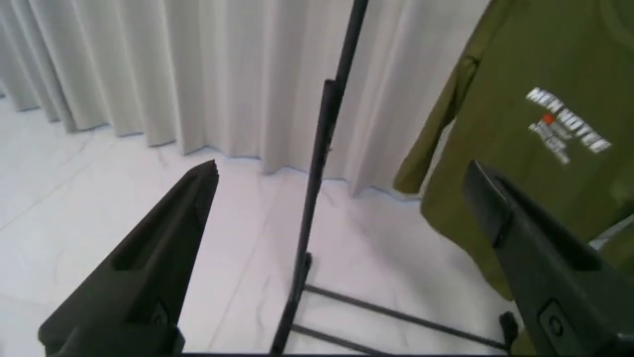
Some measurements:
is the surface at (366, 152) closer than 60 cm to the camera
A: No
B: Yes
A
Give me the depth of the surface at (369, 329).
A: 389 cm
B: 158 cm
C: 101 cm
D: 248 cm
C
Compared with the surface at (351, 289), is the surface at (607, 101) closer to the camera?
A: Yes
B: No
A
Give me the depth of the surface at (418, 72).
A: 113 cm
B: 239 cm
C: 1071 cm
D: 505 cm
A
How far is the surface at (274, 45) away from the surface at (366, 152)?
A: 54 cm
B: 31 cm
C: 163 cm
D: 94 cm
A
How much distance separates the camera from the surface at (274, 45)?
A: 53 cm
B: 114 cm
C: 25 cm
B
